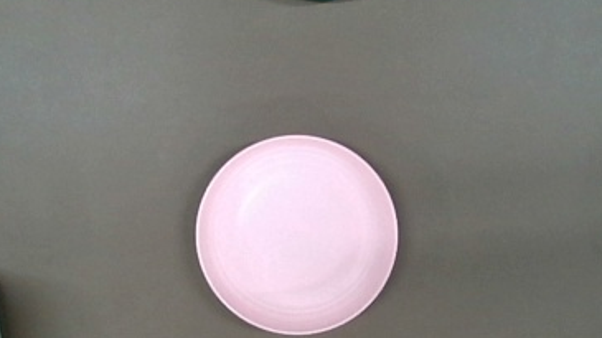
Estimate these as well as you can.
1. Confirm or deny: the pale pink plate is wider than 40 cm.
no
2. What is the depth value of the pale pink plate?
64.9 cm
